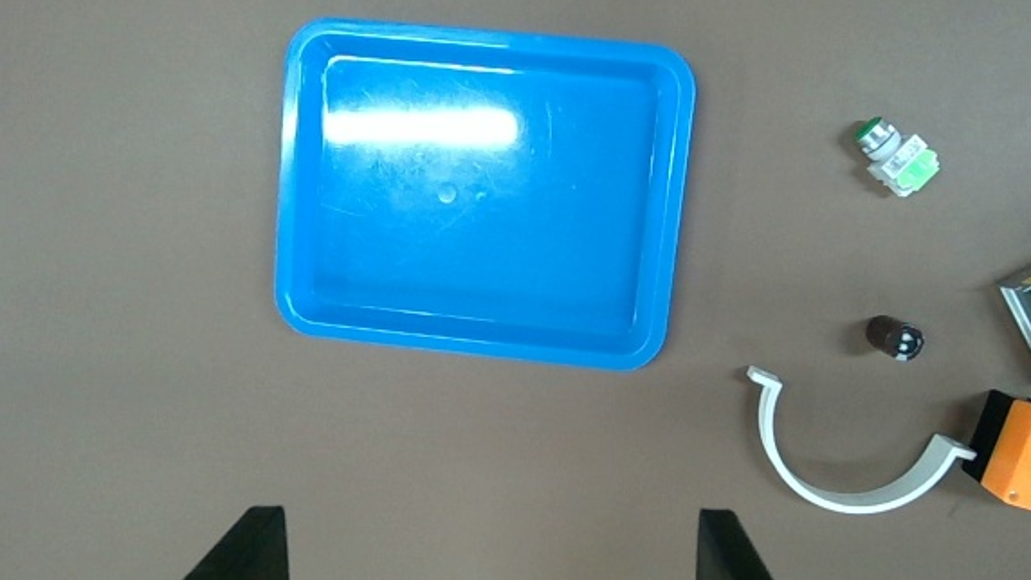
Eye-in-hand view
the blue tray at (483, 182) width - 33.0 centimeters
